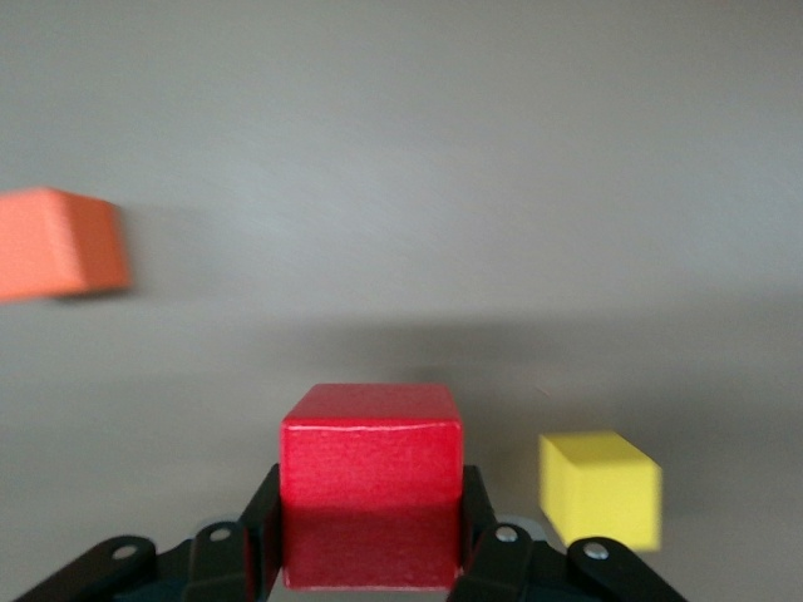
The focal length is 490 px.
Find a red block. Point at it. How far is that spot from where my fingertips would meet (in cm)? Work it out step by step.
Where the fingertips would meet: pixel (374, 490), depth ≈ 16.4 cm
Red block: pixel (372, 452), depth ≈ 13.8 cm
Ahead = object depth − fingertip depth = 13.8 − 16.4 = -2.6 cm
Right of the fingertips ≈ 0.1 cm
Down from the fingertips ≈ -2.1 cm
Distance = √(ahead² + right² + down²) = √((-2.6)² + 0.1² + (-2.1)²) = 3.3 cm
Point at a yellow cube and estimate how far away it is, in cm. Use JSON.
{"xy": [600, 485], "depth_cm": 25.9}
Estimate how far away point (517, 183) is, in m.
0.29
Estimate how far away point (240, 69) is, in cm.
27.5
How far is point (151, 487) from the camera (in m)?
0.30
